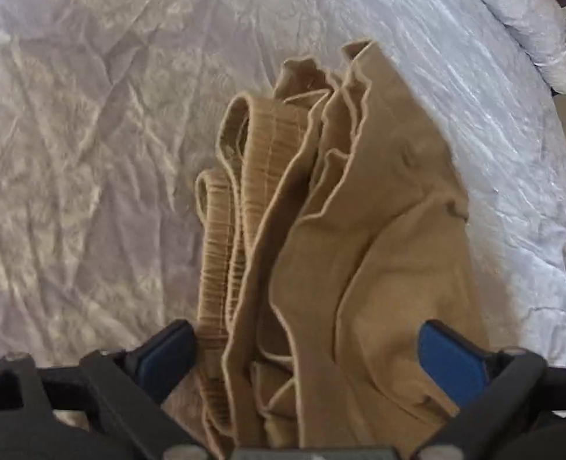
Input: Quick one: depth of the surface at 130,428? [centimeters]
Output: 6.7 cm
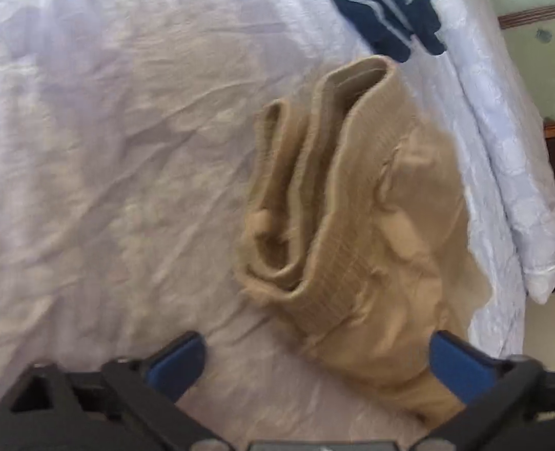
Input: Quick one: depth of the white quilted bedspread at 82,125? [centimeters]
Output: 12.7 cm
